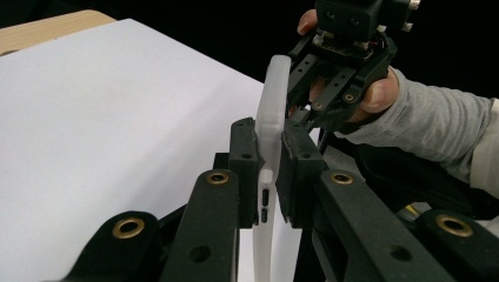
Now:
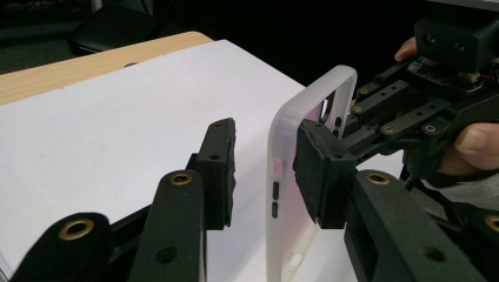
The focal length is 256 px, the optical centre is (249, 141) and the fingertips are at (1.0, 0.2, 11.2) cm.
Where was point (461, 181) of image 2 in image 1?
[361, 125]
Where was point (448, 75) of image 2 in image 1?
[347, 45]
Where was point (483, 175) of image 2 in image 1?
[375, 117]
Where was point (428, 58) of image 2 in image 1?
[328, 31]
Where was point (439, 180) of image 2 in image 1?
[346, 128]
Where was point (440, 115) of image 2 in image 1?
[352, 83]
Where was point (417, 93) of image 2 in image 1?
[325, 64]
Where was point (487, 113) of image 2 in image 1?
[378, 72]
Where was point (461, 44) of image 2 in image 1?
[356, 19]
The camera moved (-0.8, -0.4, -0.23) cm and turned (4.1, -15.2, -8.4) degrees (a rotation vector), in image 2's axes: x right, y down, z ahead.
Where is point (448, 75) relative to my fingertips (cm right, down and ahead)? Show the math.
In image 1: (347, 45)
Lens distortion: small
Corrected for the turn = (347, 45) rotated by (-4.1, 15.2, 8.4) degrees = (447, 74)
Disparity in x = 447 − 448 = -1 px, too small to triangulate
Depth ≈ 20.7 cm
Right of the camera ≈ 16.3 cm
Down from the camera ≈ -5.4 cm
From the fingertips = (right, down, depth) − fingertips = (16.3, -5.4, 20.7) − (1.0, 0.2, 11.2) = (15.3, -5.6, 9.5) cm
Would the fingertips close on that exact spot? no
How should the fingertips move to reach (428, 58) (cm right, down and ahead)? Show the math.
In image 1: (328, 31)
Lens distortion: small
Corrected for the turn = (328, 31) rotated by (-4.1, 15.2, 8.4) degrees = (424, 58)
Disparity in x = 424 − 428 = -4 px, too small to triangulate
Depth ≈ 21.9 cm
Right of the camera ≈ 15.6 cm
Down from the camera ≈ -7.2 cm
From the fingertips = (right, down, depth) − fingertips = (15.6, -7.2, 21.9) − (1.0, 0.2, 11.2) = (14.6, -7.4, 10.7) cm
Would the fingertips close on that exact spot? no
